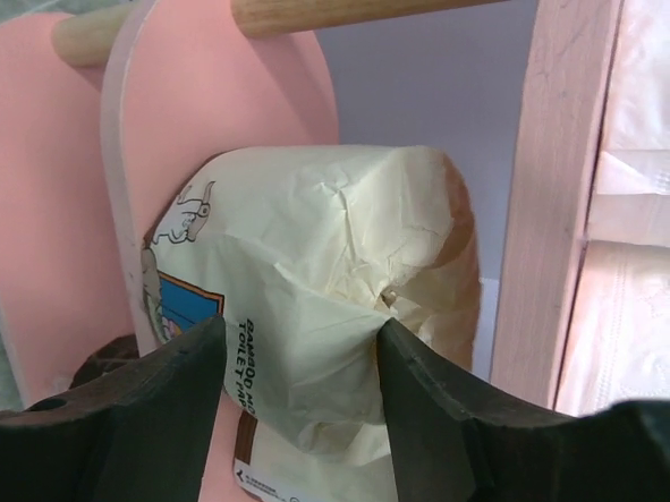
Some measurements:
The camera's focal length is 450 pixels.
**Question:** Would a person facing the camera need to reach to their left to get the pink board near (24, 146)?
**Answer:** no

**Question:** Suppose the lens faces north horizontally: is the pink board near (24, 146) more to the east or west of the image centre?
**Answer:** west

